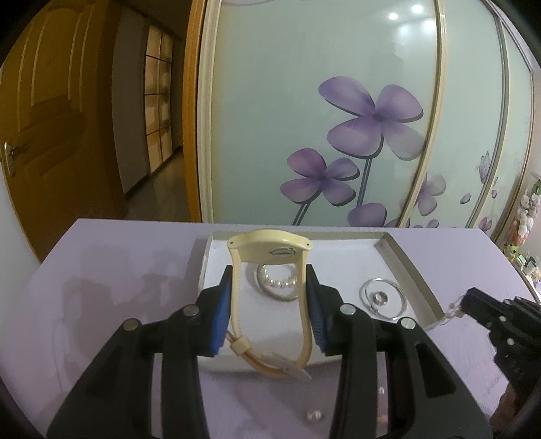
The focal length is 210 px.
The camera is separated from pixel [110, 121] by 112 centimetres.
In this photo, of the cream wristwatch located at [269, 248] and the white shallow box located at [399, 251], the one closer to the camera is the cream wristwatch.
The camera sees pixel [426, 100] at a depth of 51 centimetres.
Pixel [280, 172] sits 65 centimetres from the camera.
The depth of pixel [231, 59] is 44 centimetres.
